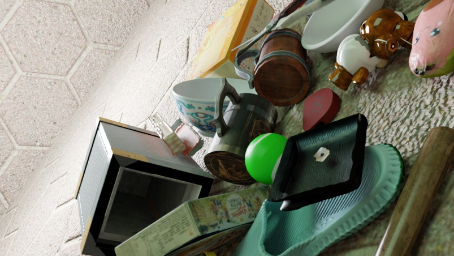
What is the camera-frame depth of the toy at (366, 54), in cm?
62.9
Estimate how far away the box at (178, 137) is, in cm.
83.2
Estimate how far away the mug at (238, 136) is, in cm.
72.6
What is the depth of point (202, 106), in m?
0.81
